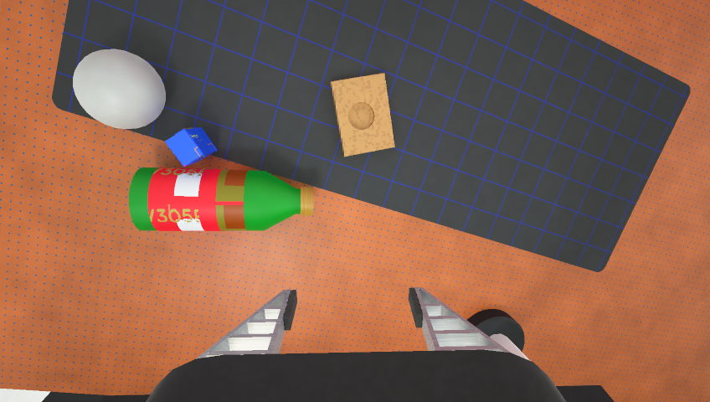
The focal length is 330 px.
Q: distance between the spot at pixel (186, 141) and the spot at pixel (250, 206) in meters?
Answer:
0.078 m
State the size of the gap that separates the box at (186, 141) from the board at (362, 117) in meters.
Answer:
0.130 m
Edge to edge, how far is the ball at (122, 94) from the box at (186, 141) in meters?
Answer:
0.023 m
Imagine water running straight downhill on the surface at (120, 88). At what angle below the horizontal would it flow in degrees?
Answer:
23°
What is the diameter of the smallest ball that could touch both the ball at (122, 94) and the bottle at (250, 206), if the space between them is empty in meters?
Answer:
0.036 m
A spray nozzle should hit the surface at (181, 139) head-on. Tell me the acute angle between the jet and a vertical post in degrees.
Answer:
0°
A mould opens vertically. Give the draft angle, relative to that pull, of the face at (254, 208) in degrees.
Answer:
90°
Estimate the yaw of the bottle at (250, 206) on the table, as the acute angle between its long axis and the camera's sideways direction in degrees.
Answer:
3°
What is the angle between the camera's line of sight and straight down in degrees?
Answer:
16°
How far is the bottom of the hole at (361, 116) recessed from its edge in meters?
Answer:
0.006 m
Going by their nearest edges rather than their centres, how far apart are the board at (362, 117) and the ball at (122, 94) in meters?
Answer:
0.156 m
